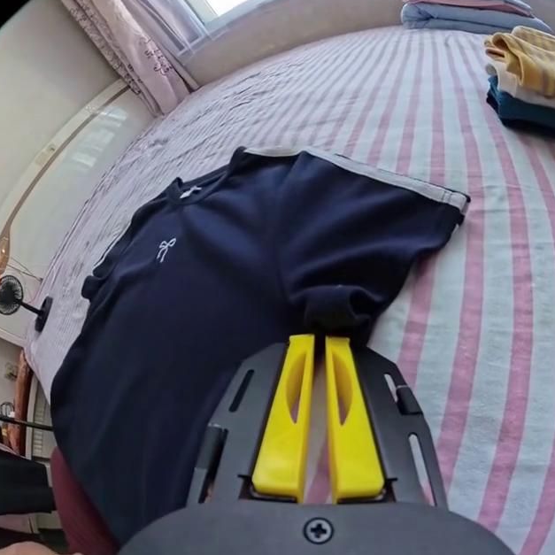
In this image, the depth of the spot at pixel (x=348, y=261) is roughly 18 centimetres.
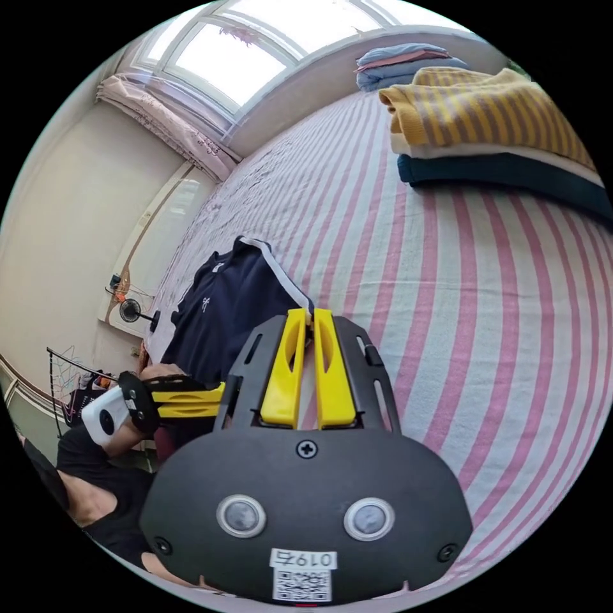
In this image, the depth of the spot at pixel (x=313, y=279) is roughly 21 centimetres.
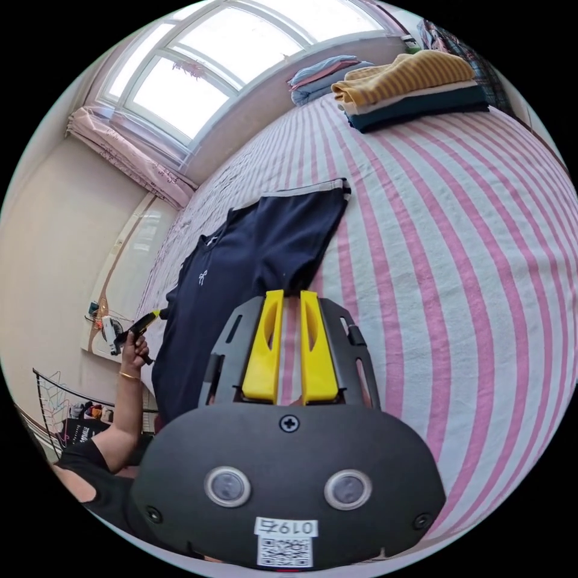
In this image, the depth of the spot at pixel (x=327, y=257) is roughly 18 centimetres.
